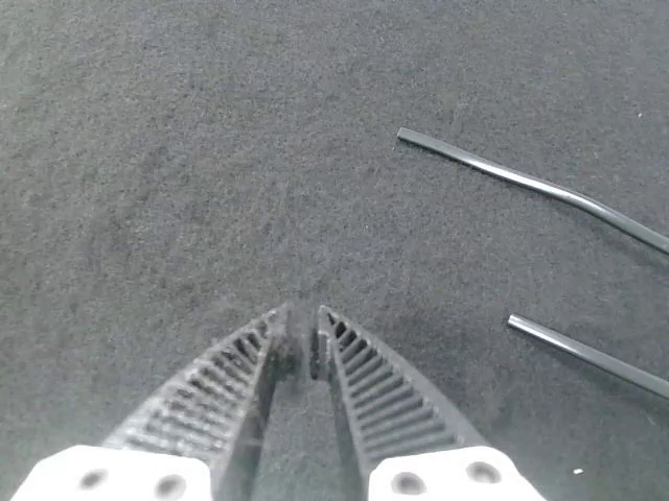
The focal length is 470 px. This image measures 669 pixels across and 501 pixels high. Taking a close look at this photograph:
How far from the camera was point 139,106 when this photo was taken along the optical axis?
21.0 cm

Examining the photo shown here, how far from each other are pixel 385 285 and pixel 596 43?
14.1 centimetres

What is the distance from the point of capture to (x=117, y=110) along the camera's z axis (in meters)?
0.210

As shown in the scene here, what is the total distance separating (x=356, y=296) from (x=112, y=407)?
0.091 m

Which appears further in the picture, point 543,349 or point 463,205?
point 463,205

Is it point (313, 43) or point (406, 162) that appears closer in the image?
point (406, 162)

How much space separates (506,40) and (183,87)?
14.3 centimetres

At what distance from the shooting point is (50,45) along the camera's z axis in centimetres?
22.9

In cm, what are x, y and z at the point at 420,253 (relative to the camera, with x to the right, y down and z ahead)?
(3.4, 0.4, 17.2)

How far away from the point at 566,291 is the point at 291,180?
108mm

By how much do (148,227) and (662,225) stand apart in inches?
7.48

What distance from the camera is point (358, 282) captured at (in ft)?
0.558

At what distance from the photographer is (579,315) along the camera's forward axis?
159 millimetres

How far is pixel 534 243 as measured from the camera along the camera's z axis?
0.170 m

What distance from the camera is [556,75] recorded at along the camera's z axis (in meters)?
0.198

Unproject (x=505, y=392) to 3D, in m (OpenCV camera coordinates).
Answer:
(0.056, 0.048, 0.152)

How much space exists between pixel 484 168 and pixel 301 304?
3.43 inches

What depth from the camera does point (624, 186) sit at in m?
0.176

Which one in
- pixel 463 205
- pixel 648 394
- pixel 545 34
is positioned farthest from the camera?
pixel 545 34

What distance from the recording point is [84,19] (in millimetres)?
234

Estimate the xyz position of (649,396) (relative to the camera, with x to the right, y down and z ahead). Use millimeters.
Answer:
(100, 48, 148)

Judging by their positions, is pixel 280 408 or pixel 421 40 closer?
pixel 280 408

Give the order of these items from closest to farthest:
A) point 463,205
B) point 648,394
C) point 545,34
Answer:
point 648,394
point 463,205
point 545,34
